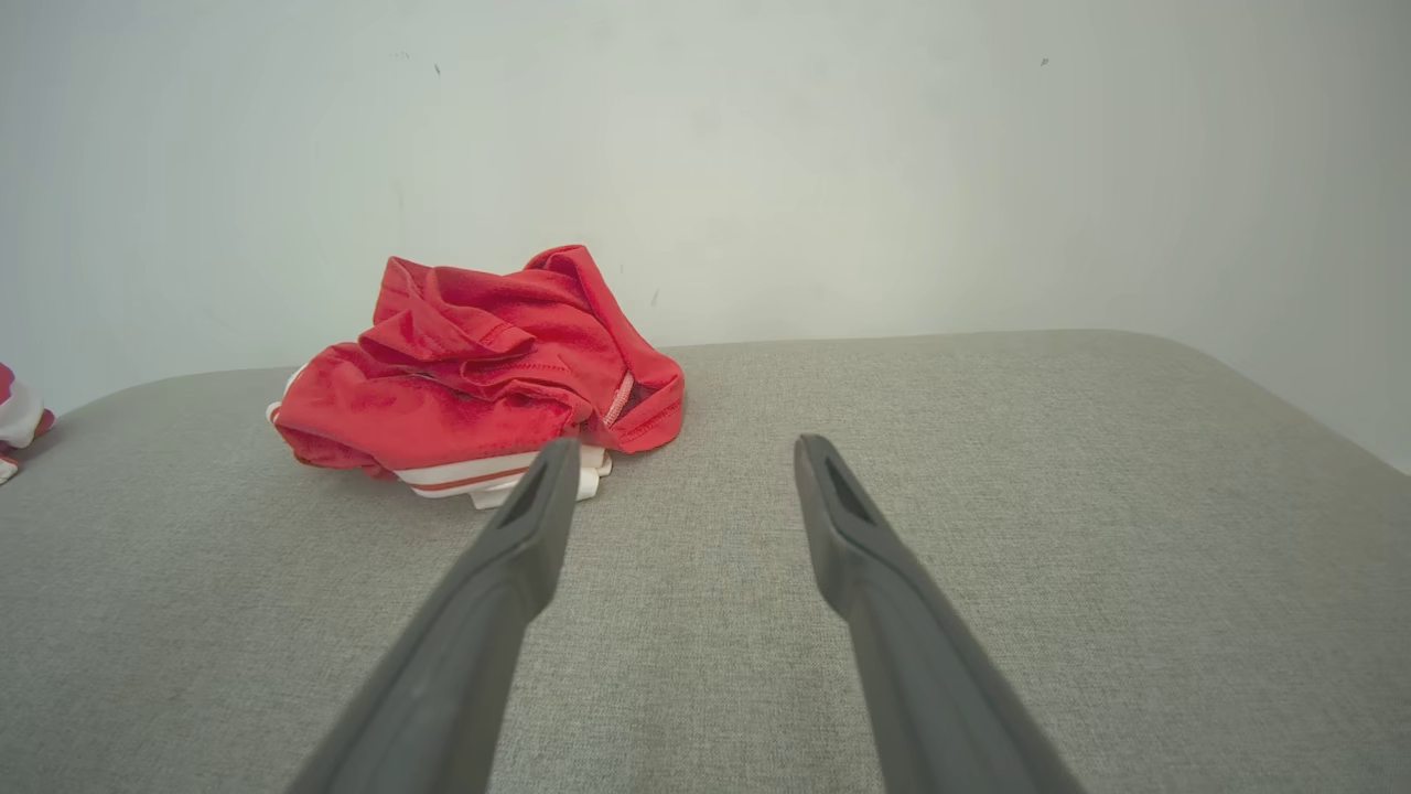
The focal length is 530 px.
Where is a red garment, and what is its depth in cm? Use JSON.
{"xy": [497, 360], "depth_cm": 26.6}
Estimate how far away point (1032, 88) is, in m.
0.47
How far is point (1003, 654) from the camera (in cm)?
18.8
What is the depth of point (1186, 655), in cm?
18.1
